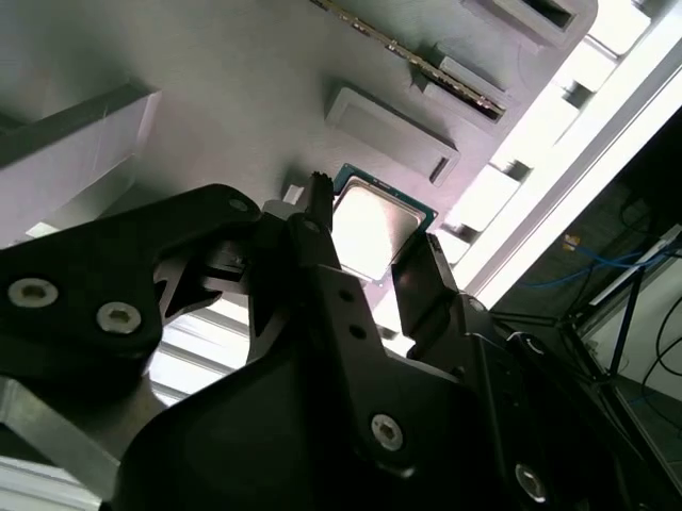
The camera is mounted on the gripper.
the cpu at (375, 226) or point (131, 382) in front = point (131, 382)
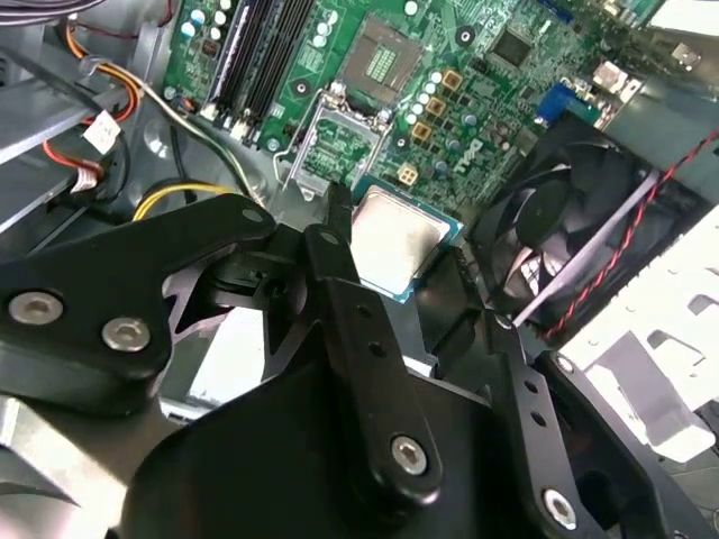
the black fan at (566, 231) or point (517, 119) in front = black fan at (566, 231)
